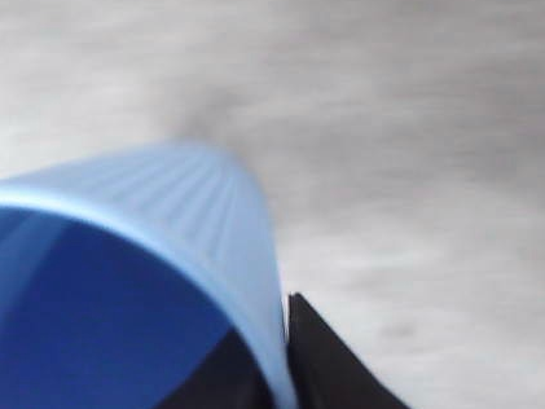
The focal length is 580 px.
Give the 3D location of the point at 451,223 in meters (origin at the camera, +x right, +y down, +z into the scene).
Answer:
(0.056, 0.006, 0.184)

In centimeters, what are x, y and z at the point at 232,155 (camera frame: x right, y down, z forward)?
(-1.4, -1.8, 21.0)

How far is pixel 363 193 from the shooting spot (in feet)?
0.635

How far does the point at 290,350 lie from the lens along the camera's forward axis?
105 mm

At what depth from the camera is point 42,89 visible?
241mm

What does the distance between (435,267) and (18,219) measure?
124 mm

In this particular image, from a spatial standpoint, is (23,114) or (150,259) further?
(23,114)

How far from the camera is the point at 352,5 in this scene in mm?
180

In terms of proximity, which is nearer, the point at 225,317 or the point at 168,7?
the point at 225,317

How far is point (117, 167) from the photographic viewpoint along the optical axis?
0.150m

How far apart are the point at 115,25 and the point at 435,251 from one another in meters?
0.142

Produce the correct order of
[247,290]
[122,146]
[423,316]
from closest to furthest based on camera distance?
[247,290], [423,316], [122,146]

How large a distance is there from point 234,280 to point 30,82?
18.6 centimetres

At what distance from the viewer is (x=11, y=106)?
0.820 feet

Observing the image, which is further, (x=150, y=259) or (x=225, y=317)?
(x=150, y=259)

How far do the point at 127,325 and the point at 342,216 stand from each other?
77 mm

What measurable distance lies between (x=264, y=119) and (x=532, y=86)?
0.085 meters

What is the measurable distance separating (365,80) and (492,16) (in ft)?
0.135

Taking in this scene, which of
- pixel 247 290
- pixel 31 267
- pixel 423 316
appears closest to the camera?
pixel 247 290

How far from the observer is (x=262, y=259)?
0.143 meters

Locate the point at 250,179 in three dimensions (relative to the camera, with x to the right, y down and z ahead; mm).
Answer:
(-8, -9, 204)

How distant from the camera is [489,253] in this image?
181mm

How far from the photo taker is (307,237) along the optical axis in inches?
8.11
